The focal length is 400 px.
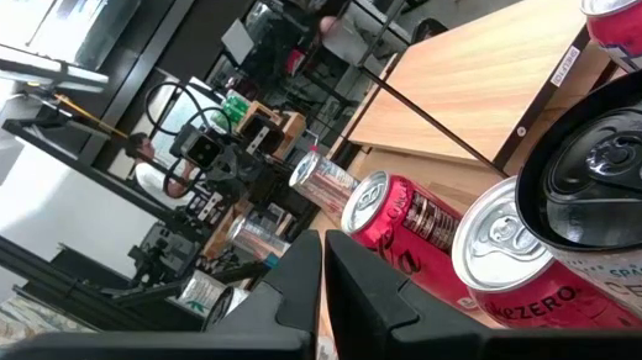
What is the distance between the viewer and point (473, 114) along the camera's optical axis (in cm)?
45.1

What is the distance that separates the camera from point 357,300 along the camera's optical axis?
73mm

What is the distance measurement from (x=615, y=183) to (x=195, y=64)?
130.96 inches

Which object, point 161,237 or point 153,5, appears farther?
point 153,5

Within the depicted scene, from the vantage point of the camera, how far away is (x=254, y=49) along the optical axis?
10.760 ft

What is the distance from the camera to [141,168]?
234.2cm

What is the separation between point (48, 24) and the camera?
7.938 ft

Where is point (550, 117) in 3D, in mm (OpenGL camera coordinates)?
(192, 53, -351)

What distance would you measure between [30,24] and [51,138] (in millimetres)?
876

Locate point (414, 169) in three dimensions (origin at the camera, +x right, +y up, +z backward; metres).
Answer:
(0.137, 0.016, -0.607)

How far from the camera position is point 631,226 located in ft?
0.392

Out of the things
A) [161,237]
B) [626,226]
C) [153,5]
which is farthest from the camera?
[153,5]

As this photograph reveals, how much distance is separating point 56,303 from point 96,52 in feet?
8.491

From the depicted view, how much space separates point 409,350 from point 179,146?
612 mm

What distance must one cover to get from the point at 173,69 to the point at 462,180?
3.036 meters

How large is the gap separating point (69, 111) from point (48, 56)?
33.2cm

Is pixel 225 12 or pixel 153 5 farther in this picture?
pixel 225 12

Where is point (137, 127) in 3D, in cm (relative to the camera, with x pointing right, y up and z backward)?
(-139.8, 40.1, -294.9)

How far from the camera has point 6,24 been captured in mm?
2291

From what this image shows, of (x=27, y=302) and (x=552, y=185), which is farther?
(x=27, y=302)

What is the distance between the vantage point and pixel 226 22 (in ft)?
10.456

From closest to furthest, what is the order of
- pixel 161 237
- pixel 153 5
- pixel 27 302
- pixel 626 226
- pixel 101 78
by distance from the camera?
pixel 626 226 → pixel 27 302 → pixel 161 237 → pixel 101 78 → pixel 153 5

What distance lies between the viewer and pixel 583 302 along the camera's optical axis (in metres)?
0.152
